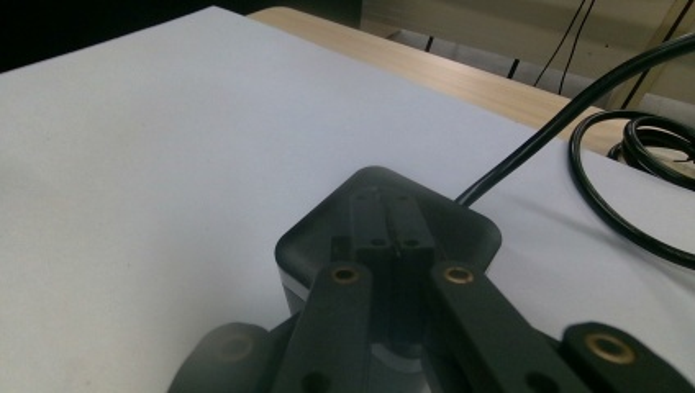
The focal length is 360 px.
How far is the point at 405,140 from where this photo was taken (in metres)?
0.25

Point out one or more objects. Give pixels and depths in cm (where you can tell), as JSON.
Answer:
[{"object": "box", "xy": [463, 226], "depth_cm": 11.8}, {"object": "coiled cable", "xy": [638, 146]}]

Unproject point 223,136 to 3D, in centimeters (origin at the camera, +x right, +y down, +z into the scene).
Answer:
(-8.8, -4.3, 25.6)

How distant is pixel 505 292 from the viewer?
0.17m

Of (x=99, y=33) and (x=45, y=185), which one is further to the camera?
(x=99, y=33)

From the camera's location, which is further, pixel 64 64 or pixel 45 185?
pixel 64 64

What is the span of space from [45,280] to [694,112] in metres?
1.49

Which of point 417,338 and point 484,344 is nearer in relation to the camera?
point 484,344

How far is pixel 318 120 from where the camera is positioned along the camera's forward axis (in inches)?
10.57

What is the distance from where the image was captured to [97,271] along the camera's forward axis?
0.18m

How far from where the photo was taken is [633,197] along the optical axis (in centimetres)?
20.9

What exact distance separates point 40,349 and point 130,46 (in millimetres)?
324

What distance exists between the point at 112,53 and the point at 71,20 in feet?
1.01

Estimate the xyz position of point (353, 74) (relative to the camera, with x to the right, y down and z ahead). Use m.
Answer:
(0.006, -0.109, 0.318)

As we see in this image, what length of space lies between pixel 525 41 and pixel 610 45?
243 millimetres

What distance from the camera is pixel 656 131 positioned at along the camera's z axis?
25.6cm

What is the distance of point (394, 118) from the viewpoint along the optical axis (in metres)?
0.27

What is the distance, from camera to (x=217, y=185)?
220mm
